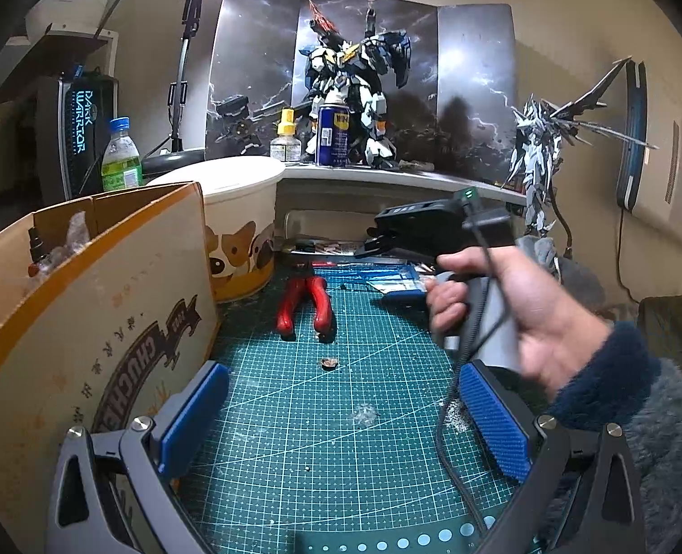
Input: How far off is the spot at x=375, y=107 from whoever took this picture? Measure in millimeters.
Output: It's roughly 327 mm from the lens.
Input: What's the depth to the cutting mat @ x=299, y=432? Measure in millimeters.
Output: The depth is 176 mm.
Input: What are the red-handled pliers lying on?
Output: The green cutting mat
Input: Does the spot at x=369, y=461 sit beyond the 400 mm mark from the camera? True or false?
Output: false
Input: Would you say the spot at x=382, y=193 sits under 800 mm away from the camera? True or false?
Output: true
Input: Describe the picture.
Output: A hand holds a dark handheld device with a cable over a cluttered hobby workbench with a green cutting mat, red-handled pliers, a cardboard box, a bucket and robot model figures behind.
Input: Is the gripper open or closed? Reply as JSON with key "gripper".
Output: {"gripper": "open"}
